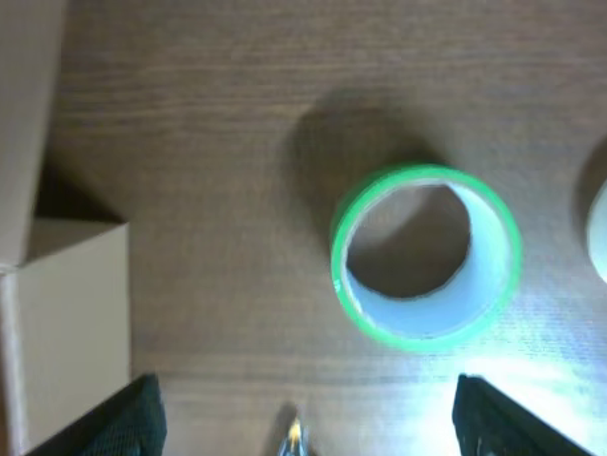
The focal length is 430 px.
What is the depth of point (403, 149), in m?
0.24
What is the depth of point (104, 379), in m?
0.24
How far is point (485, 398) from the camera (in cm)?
8.0
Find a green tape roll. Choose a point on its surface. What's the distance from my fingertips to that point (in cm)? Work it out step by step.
Where the fingertips would meet: at (311, 396), depth ≈ 9.5 cm
Green tape roll: at (424, 323), depth ≈ 22.8 cm
Ahead = object depth − fingertip depth = 22.8 − 9.5 = 13.3 cm
Right of the fingertips ≈ 5.9 cm
Down from the fingertips ≈ 1.0 cm
Straight-line distance = √(ahead² + right² + down²) = √(13.3² + 5.9² + 1.0²) = 14.6 cm
